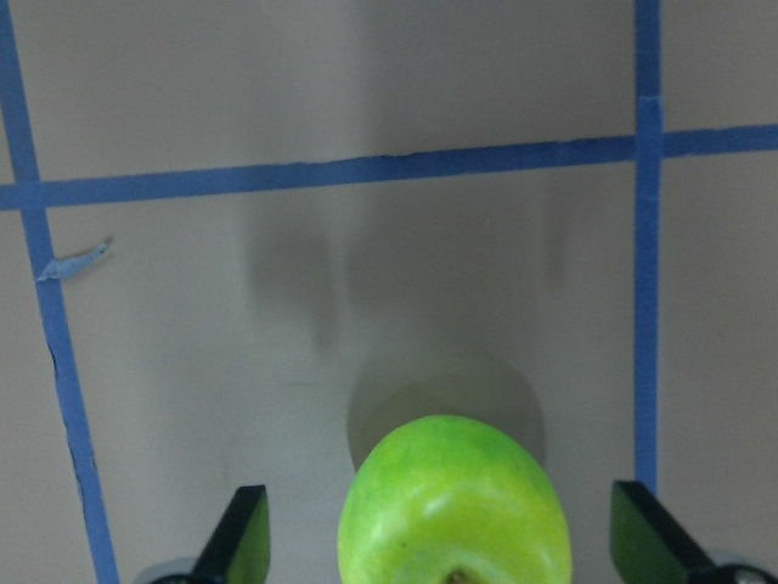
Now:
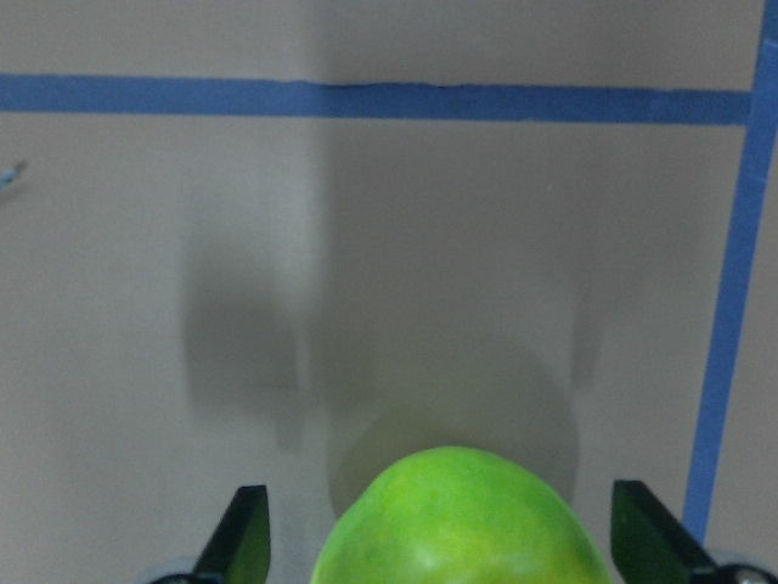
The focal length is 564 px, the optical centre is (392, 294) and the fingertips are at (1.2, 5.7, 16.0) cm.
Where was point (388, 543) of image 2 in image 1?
[378, 486]
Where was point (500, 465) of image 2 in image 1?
[461, 423]
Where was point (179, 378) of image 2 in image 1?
[236, 383]
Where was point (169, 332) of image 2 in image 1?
[230, 349]
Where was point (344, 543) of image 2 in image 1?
[353, 492]
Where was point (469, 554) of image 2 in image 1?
[431, 485]
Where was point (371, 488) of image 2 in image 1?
[371, 453]
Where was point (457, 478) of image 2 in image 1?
[425, 436]
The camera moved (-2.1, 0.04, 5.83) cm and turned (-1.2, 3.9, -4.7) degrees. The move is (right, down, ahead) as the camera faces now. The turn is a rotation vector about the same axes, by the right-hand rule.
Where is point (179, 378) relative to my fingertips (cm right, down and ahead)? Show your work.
Match in image 1: (236, 383)
Lens distortion: small
With the camera's turn undone = (236, 383) rotated by (1.2, -3.9, 4.7) degrees = (188, 358)
Shift in y = 358 - 378 = -20 px
Pixels from centre = 358 - 294 = 64 px
Depth = (focal length * move down - pixels from centre * move ahead) / shift = (564 * 0.04 - 64 * 5.83) / (-20) = (22.56 - 373.12) / (-20) = -350.56 / (-20) = 17.5 cm
Right of the camera = (x - centre x) * depth / focal length = (179 - 392) * 17.5 / 564 = -6.6 cm
Down from the camera = (y - centre y) * depth / focal length = (378 - 294) * 17.5 / 564 = 2.6 cm
Offset = (right, down, depth) - fingertips = (-6.6, 2.6, 17.5) - (1.2, 5.7, 16.0) = (-7.8, -3.1, 1.5) cm
Between the fingers? no
